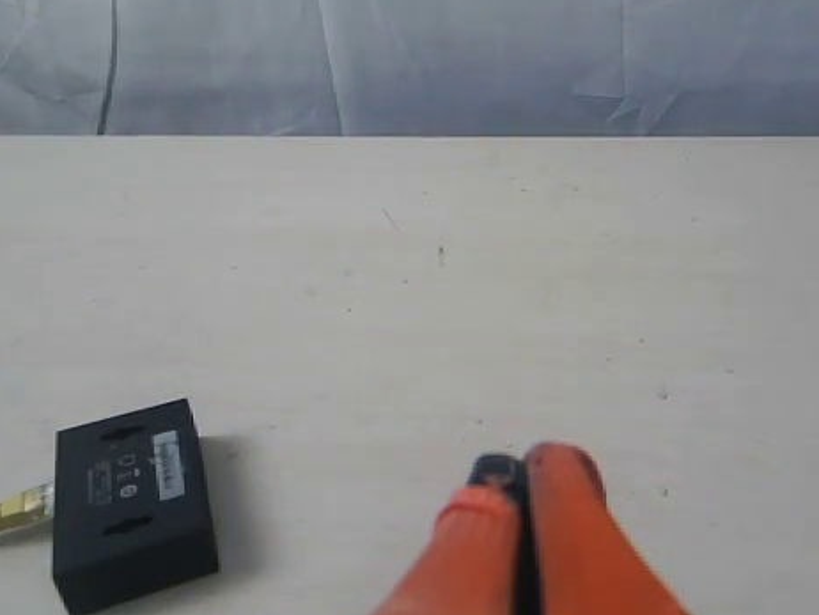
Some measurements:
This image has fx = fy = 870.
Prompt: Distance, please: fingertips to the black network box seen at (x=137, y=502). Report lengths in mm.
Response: 254 mm

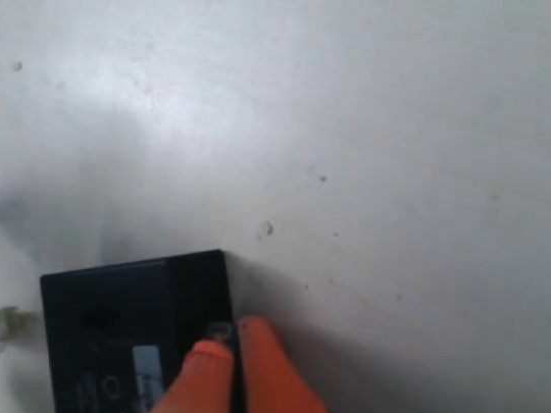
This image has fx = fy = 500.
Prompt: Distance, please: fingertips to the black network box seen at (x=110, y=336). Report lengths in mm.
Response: 33 mm

